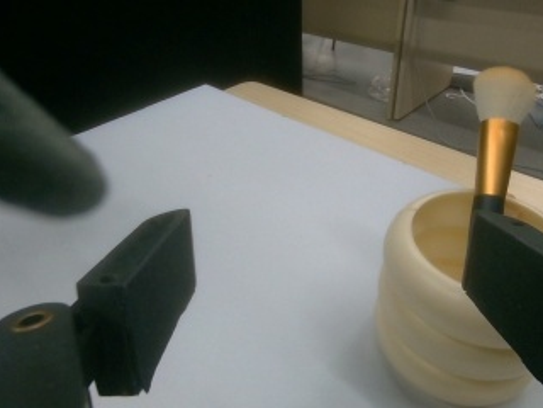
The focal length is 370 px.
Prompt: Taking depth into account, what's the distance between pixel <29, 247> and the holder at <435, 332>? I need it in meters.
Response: 0.368 m.

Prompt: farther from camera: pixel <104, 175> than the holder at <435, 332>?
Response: Yes.

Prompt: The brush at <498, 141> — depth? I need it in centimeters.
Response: 20.3 cm.

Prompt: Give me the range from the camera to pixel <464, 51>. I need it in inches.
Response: 61.2 in.

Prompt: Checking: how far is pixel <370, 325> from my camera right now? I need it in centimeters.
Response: 27.0 cm.

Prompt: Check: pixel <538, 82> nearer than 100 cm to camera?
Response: No.

